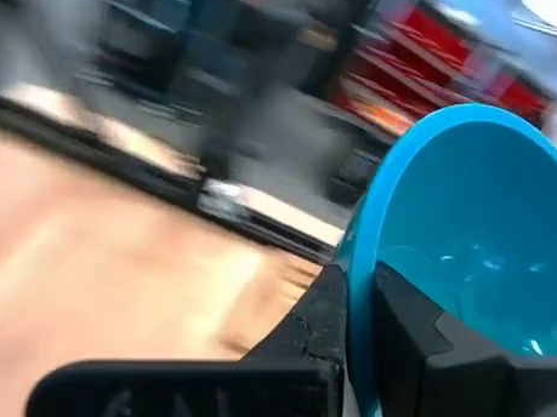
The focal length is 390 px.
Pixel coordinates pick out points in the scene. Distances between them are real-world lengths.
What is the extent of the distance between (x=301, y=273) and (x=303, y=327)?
1.243 ft

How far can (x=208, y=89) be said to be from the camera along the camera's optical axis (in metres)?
2.794

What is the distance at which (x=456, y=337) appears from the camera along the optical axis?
0.062 meters

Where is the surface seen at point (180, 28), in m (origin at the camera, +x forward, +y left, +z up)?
(2.476, 0.601, 1.111)

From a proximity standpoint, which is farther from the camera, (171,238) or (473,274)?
(171,238)

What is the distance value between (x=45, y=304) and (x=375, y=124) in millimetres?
2885

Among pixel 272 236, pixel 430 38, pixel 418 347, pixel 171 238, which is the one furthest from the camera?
pixel 430 38

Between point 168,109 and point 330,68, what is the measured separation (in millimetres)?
2027

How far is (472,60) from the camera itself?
3932mm

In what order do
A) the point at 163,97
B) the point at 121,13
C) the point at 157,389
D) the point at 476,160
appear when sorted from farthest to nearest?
1. the point at 163,97
2. the point at 121,13
3. the point at 476,160
4. the point at 157,389

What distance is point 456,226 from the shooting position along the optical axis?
0.553 feet

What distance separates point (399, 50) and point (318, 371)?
4436mm

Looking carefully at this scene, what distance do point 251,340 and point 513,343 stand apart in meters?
0.428

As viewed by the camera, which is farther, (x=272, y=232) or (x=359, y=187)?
(x=359, y=187)

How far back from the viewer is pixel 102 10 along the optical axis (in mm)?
2581

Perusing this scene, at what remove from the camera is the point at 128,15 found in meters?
2.569

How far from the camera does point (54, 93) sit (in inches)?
30.84

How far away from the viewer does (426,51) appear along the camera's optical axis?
3.933 metres

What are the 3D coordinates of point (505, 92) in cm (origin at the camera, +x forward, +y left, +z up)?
(402.4, -244.0, 124.7)

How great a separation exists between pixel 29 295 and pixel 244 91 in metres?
0.417

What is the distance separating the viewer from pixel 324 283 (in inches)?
3.51

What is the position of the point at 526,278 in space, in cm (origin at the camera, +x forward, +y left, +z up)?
(17.1, -11.4, -3.2)

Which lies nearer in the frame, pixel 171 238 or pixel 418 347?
pixel 418 347
